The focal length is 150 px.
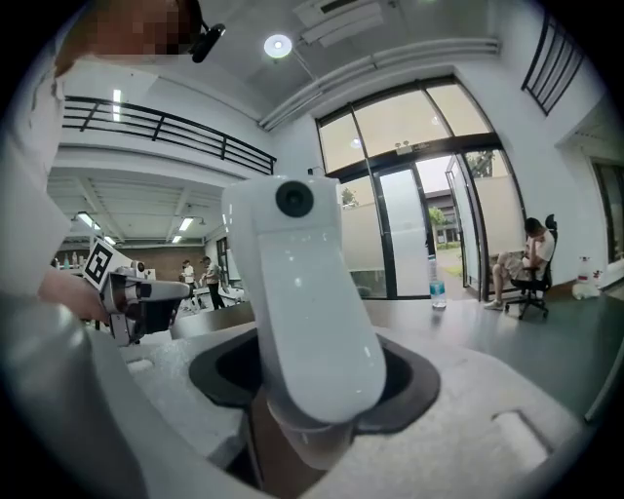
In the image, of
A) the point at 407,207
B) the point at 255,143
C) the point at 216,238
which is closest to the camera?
the point at 407,207

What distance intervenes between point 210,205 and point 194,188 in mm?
1641

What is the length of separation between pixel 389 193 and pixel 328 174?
59.26 inches

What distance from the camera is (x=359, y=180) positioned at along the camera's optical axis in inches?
118.78

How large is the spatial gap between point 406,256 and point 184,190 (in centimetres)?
467.8

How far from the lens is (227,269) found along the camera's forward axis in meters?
6.196

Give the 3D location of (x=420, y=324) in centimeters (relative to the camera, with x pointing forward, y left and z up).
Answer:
(46.7, -43.8, -30.0)

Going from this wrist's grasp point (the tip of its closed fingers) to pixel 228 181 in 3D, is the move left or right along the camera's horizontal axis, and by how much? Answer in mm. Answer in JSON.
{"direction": "left", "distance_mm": 1569}

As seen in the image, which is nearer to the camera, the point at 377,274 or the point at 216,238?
the point at 377,274

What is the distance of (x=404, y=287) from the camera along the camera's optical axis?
256.7 cm

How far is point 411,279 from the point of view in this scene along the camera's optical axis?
97.98 inches

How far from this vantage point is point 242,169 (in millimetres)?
2691

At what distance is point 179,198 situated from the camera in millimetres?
2735

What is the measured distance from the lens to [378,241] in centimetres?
284.5

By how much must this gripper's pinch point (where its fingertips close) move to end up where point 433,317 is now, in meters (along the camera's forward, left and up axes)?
(0.380, -0.531, -0.240)

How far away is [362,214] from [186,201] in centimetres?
425.8

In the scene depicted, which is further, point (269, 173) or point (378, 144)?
point (269, 173)

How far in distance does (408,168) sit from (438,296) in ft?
9.739

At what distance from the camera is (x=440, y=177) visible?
7.406 ft

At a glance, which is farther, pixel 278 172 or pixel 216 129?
pixel 278 172

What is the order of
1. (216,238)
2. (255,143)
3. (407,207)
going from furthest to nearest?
(216,238)
(255,143)
(407,207)

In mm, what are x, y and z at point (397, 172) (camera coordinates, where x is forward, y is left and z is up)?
(2555, -1773, 1530)

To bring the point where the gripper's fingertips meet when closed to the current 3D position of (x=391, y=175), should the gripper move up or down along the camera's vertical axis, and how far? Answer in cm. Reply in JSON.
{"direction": "up", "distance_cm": 153.7}

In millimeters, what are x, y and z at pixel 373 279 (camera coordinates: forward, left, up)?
(2918, -1340, -649)

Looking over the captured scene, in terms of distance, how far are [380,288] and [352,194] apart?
2133 mm

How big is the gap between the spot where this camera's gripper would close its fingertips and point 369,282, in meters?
3.201

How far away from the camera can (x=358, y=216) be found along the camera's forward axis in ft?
10.055
